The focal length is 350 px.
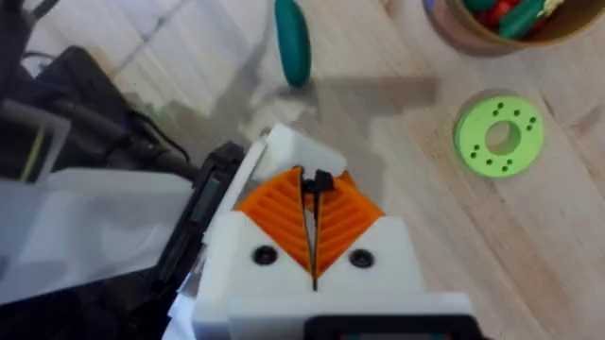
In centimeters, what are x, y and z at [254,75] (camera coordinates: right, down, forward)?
(-5.7, -9.9, 38.2)

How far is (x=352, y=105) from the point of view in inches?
15.13

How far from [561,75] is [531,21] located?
12.4 cm

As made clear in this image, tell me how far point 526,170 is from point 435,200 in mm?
106

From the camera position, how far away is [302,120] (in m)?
0.390

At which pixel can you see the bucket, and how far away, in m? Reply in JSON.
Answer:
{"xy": [510, 20], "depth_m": 0.291}

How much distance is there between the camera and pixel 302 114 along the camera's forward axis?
389mm

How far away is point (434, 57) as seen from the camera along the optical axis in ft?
1.215

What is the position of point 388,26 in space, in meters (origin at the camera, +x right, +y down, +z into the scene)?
(0.086, -0.146, 0.366)

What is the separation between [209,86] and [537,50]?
1.165 ft

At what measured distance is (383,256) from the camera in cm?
13.9

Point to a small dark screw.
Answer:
(317,179)

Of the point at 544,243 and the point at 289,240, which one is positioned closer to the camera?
the point at 289,240

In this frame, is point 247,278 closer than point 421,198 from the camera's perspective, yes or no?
Yes

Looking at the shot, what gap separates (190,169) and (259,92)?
0.585 ft

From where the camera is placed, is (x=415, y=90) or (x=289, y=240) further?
(x=415, y=90)

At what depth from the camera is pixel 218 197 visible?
20.9 cm

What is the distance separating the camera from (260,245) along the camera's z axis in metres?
0.144

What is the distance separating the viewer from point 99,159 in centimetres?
21.1
